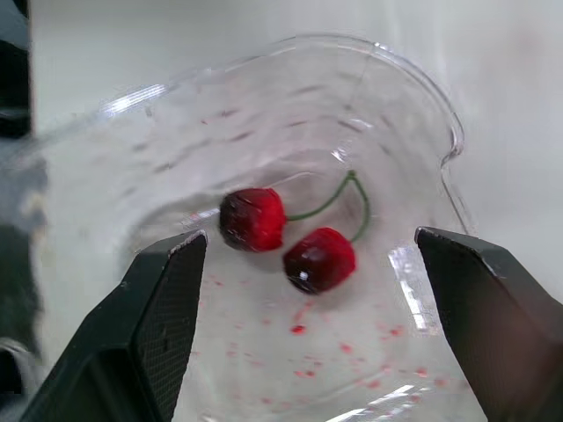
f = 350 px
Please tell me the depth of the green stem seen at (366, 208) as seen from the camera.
16.1 cm
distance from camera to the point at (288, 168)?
16.6 cm
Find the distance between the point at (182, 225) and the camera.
16.9 cm
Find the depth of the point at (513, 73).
16.5 cm
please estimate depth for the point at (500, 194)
15.7 cm
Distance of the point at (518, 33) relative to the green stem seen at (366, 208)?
11.5 cm
